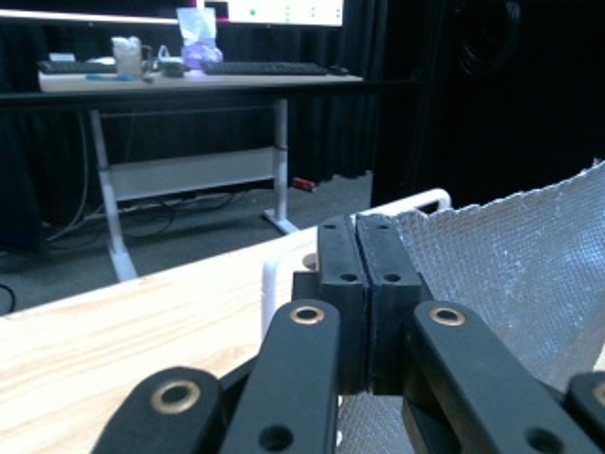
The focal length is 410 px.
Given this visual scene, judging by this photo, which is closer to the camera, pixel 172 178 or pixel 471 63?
pixel 471 63

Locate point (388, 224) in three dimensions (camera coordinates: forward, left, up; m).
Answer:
(0.116, -0.025, 0.001)

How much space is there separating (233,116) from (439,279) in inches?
80.37

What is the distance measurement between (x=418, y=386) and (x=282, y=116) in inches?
70.57

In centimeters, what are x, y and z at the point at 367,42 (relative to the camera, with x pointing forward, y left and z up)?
(242.2, -38.8, 109.4)

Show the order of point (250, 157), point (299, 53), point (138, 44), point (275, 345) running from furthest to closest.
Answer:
point (299, 53), point (250, 157), point (138, 44), point (275, 345)

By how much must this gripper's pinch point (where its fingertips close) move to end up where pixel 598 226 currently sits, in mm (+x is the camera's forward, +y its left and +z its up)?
(94, -141, 8)

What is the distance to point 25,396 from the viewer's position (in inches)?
13.81

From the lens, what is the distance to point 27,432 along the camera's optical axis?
0.322 m

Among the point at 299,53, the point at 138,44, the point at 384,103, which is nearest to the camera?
the point at 138,44

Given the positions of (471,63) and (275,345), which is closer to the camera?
(275,345)

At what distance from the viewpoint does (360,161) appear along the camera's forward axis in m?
2.695

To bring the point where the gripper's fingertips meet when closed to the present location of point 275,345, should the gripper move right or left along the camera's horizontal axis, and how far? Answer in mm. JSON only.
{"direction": "left", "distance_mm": 17}

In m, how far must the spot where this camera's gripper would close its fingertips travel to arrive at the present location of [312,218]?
1.989

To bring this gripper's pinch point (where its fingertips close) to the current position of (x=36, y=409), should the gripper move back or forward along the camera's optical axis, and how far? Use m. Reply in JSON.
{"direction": "forward", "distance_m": 0.227}

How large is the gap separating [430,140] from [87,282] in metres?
1.368

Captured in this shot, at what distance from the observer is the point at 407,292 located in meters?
0.080

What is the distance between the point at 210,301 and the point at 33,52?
5.344 feet

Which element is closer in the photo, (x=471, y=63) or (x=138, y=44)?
(x=138, y=44)

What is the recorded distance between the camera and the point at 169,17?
4.676ft

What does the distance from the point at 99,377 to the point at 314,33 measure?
2.149 meters

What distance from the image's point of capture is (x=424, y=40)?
4.498 feet

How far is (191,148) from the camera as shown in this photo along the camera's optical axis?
2.029m

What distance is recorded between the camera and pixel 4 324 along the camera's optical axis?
0.427m

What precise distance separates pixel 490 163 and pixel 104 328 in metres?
1.372

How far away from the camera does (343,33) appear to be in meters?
2.292

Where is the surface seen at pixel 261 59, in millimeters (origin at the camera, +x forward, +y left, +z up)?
(1935, 190, 788)
